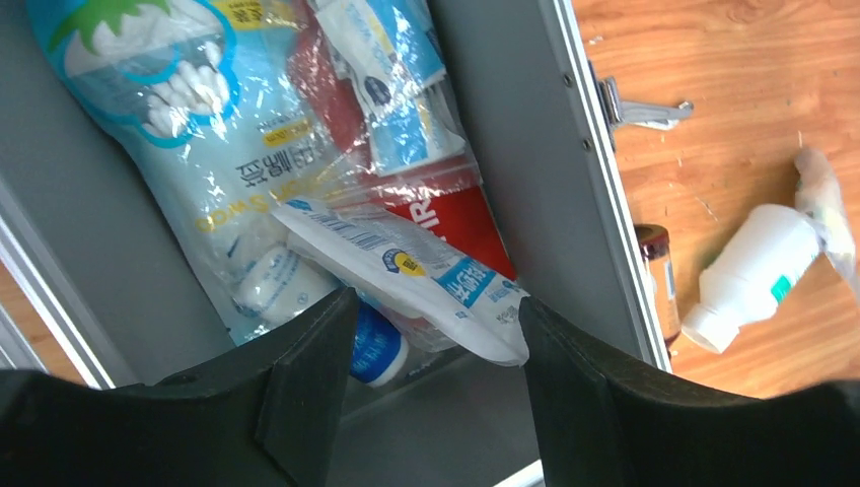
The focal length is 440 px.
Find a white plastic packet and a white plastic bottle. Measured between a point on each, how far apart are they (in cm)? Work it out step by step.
White plastic packet: at (446, 299), depth ≈ 16.3 cm
White plastic bottle: at (772, 251), depth ≈ 26.9 cm
Offset across the image ≈ 20.6 cm
Depth offset = 26.9 - 16.3 = 10.6 cm
Straight-line distance = √(offset across the image² + depth offset²) = √(20.6² + 10.6²) = 23.2 cm
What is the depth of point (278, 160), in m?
0.18
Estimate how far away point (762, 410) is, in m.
0.04
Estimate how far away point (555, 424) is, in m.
0.10
